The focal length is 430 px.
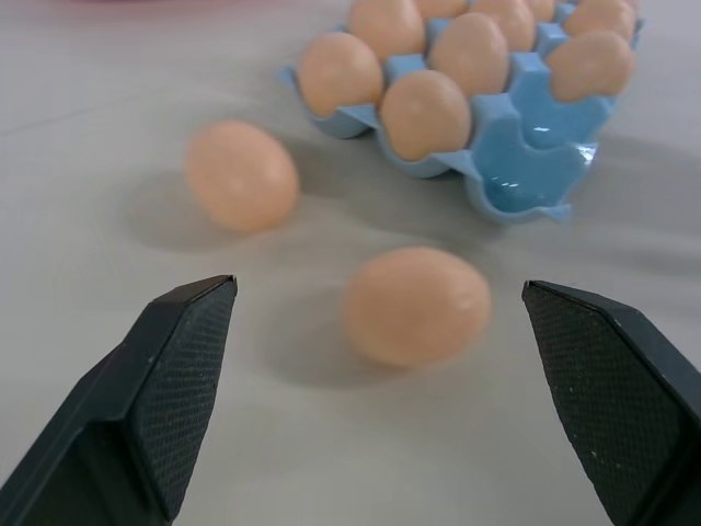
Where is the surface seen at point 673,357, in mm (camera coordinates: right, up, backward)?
(49, -14, -64)

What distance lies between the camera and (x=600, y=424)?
0.072 m

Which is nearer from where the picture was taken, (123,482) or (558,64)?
(123,482)

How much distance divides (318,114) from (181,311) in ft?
0.495

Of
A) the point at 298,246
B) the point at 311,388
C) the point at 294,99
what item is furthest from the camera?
the point at 294,99

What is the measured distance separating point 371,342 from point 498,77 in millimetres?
144

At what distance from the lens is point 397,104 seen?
18.2 centimetres

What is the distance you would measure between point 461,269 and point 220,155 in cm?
9.7

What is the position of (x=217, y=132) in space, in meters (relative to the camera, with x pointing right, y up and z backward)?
(-0.050, 0.050, -0.163)

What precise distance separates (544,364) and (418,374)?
0.051m

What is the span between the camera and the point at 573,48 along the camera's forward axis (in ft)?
0.697

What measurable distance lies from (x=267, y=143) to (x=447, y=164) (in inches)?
3.03

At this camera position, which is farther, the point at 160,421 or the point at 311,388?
the point at 311,388

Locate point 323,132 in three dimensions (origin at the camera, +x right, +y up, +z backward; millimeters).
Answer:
(-13, 65, -212)

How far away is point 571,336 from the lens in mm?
82

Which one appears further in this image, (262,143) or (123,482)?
(262,143)

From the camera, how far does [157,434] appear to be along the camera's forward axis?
63 mm

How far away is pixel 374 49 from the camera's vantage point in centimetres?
21.3

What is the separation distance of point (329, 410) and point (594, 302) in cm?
8.0

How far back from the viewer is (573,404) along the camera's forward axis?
81mm

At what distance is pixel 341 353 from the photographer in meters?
0.142

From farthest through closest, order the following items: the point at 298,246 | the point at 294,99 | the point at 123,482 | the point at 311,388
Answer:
1. the point at 294,99
2. the point at 298,246
3. the point at 311,388
4. the point at 123,482

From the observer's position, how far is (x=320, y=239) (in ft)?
0.580
